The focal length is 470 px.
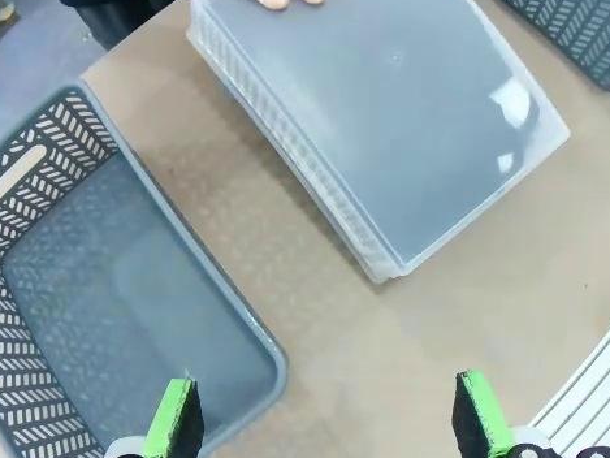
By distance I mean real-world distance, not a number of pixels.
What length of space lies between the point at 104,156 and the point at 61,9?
168.2cm

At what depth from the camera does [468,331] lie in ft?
1.30

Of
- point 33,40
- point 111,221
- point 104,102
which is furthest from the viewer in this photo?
point 33,40

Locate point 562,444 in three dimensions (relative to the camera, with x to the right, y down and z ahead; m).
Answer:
(0.323, 0.270, 0.485)

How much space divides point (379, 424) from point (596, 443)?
13.47 inches

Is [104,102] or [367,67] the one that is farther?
[104,102]

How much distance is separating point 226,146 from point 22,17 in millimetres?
1892

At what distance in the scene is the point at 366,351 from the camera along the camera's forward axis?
15.78 inches

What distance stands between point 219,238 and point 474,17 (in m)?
0.30

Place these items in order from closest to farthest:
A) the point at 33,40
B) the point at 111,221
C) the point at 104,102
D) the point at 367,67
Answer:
the point at 367,67 < the point at 111,221 < the point at 104,102 < the point at 33,40

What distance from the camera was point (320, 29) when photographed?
33.0cm

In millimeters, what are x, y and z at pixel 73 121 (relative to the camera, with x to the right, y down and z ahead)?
(-211, -98, 385)

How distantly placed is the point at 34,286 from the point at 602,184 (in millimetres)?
603

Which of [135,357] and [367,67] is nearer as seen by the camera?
[367,67]

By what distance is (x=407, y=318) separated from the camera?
0.41 metres

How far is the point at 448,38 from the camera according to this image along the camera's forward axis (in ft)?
1.10

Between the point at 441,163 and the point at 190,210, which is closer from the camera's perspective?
the point at 441,163

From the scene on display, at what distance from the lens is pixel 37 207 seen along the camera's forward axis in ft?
1.43

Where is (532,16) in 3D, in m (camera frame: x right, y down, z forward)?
(0.259, -0.245, 0.457)

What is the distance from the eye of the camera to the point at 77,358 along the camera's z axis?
41.5cm

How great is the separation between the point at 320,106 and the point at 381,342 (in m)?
0.21

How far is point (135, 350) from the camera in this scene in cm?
41.2

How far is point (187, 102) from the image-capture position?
18.65 inches
